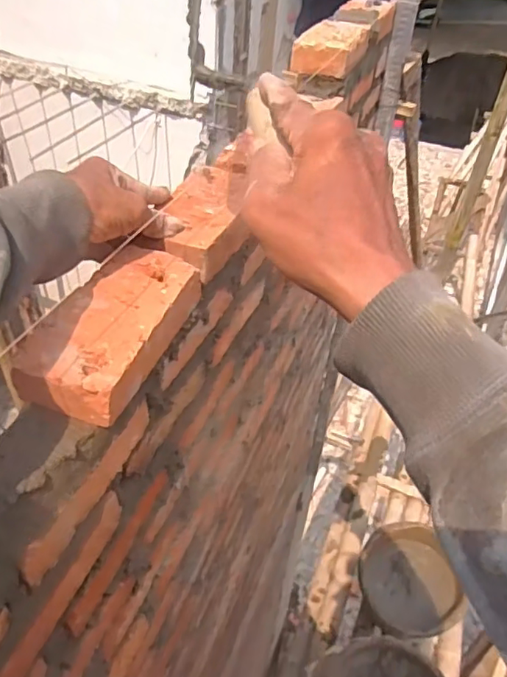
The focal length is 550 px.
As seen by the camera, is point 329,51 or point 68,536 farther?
point 329,51

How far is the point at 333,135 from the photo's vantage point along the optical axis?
274mm

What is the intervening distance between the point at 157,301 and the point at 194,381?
0.462 ft

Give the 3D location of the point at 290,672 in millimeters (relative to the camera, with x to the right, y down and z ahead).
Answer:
(89, 805, 1383)

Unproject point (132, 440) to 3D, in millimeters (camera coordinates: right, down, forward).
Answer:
(-97, 81, 447)

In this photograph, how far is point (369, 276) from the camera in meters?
0.263

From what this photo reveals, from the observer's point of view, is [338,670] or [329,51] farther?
[338,670]

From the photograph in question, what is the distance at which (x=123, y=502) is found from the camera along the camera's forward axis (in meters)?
0.475

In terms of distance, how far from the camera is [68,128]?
2.583m

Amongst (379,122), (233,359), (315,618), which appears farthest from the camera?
(315,618)

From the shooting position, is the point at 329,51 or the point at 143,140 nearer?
the point at 329,51

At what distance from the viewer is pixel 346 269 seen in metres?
0.264

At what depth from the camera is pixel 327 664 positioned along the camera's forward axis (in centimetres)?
122.1

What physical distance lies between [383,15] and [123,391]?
801mm

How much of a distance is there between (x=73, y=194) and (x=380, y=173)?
0.219 m

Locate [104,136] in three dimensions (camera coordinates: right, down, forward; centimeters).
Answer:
(-69.7, -94.1, 252.2)

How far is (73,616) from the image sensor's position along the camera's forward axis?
44.5 centimetres

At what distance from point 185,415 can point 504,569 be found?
0.364 meters

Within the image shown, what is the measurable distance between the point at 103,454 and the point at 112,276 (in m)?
0.140

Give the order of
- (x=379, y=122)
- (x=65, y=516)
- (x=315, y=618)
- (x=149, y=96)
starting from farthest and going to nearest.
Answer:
(x=149, y=96) → (x=315, y=618) → (x=379, y=122) → (x=65, y=516)

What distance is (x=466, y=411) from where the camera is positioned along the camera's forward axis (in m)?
0.241

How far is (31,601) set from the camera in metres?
0.368

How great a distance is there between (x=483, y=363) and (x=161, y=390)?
297 millimetres
